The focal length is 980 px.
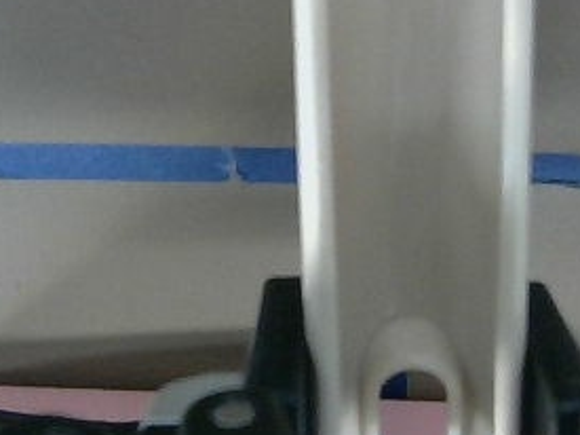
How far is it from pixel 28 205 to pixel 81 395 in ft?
0.173

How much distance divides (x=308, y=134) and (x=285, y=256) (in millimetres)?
101

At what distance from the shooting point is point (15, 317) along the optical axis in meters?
0.249

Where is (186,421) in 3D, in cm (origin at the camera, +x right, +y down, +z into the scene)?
(-1.1, 2.2, 11.0)

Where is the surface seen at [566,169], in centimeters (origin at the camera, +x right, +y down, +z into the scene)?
(6.3, -1.1, 22.1)

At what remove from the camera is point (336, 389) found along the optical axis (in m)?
0.144

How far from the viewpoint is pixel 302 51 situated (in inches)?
5.27

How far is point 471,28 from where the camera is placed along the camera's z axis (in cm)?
13.8

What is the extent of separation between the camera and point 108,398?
25.3 centimetres

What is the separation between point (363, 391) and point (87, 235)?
4.25 inches

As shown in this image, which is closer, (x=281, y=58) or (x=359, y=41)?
(x=359, y=41)

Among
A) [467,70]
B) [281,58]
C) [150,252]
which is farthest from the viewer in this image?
[150,252]

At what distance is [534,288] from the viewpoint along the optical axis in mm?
151

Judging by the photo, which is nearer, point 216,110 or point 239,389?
point 239,389

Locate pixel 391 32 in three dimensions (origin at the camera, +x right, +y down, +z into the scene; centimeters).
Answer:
(1.5, -2.8, 14.3)

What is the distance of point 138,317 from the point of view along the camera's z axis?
0.246 metres

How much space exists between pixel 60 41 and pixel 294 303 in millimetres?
100

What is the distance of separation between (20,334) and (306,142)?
138 mm

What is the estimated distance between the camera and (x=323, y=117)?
5.38 inches

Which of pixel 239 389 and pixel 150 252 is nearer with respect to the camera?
pixel 239 389

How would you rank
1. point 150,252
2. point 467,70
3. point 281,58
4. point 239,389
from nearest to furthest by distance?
point 239,389 → point 467,70 → point 281,58 → point 150,252

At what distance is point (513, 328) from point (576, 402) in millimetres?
19

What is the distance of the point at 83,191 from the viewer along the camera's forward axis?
23.2cm
